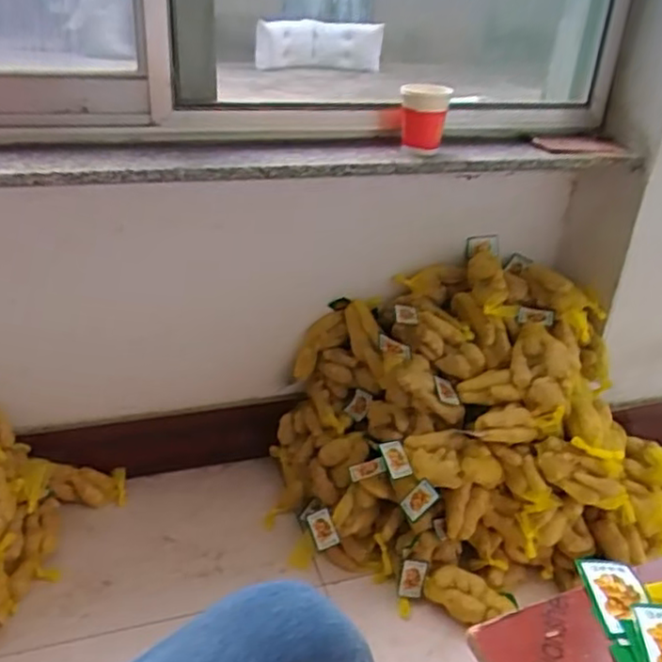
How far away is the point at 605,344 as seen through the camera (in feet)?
4.010

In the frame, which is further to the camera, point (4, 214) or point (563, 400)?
point (563, 400)

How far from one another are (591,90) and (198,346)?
0.852 meters

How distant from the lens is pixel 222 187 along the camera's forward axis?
0.921m

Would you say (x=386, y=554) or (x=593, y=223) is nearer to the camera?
(x=386, y=554)

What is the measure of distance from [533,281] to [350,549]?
0.606 m

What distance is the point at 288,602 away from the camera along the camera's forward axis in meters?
0.415

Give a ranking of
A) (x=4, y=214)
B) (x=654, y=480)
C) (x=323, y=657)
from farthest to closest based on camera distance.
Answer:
(x=654, y=480), (x=4, y=214), (x=323, y=657)

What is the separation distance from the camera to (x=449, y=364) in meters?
1.112

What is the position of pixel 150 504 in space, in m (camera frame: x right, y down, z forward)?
(-0.317, 0.305, 1.167)

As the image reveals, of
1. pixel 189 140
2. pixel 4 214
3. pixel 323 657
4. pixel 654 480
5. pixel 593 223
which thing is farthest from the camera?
pixel 593 223

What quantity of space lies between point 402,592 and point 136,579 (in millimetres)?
412

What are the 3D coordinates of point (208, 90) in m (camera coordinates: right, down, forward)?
(-0.183, -0.359, 0.991)

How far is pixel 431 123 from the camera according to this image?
3.623ft

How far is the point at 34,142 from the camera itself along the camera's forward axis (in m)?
0.893

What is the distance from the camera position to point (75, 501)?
1134 millimetres

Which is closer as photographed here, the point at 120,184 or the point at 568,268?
the point at 120,184

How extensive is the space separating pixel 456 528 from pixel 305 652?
683 mm

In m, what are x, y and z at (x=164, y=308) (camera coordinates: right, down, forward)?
(-0.282, -0.037, 1.123)

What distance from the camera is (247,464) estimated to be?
128.6 centimetres

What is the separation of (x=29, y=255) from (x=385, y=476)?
0.624m

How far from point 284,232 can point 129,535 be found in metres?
0.564

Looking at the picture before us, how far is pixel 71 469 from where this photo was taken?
44.81 inches
